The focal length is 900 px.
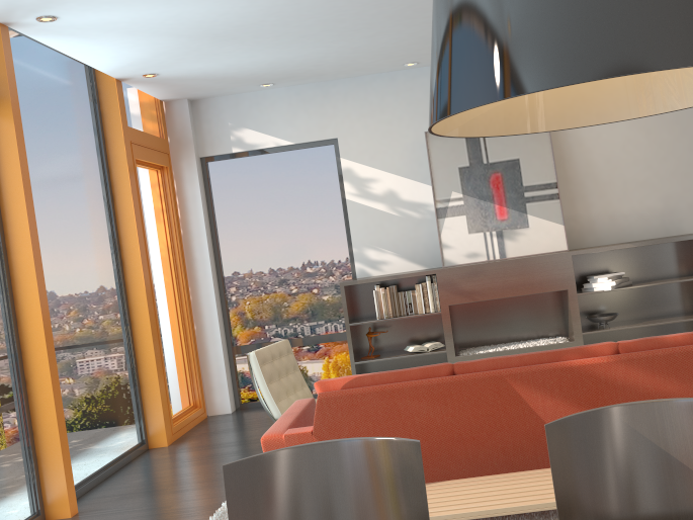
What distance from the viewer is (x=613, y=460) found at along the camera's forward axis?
2.13m

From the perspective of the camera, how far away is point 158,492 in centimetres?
614

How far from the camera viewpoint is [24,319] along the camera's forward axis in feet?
19.1

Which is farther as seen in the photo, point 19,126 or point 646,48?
point 19,126

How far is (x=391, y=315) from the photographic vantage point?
8.29 metres

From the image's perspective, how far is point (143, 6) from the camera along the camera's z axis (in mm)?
5794

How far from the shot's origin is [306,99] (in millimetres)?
8999

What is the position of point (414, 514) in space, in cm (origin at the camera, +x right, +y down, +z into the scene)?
(16, 60, 212)

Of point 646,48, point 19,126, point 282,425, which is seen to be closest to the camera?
point 646,48

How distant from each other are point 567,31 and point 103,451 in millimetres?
6382

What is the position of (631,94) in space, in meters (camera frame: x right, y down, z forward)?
(0.53, -0.31, 1.64)

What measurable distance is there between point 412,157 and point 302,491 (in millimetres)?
6891

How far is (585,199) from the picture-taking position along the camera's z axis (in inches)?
343

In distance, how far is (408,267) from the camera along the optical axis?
892 cm

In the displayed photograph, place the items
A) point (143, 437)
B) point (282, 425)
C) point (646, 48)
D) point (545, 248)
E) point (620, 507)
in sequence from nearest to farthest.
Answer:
point (646, 48) < point (620, 507) < point (282, 425) < point (143, 437) < point (545, 248)

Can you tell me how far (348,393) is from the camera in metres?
4.11

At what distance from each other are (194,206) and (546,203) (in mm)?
3455

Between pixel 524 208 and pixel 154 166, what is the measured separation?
3537 mm

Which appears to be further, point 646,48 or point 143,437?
point 143,437

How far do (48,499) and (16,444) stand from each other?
44 centimetres

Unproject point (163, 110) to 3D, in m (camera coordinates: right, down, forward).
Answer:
(-1.79, -1.46, 8.96)

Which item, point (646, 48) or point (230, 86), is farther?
point (230, 86)

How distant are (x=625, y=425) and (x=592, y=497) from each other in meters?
0.19
